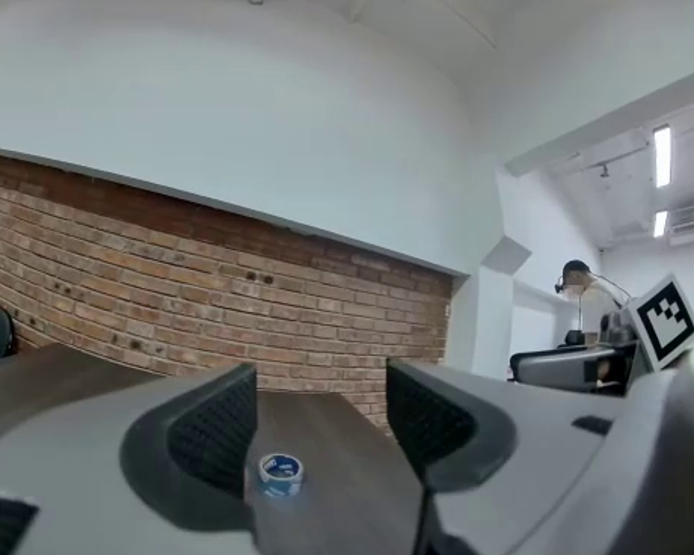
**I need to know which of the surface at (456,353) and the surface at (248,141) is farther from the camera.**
the surface at (456,353)

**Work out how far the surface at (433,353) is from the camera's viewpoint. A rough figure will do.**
Somewhere near 1270 millimeters.

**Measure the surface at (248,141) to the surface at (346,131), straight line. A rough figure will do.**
I get 454 millimeters.

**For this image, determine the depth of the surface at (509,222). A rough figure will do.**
Maybe 1129 millimeters.

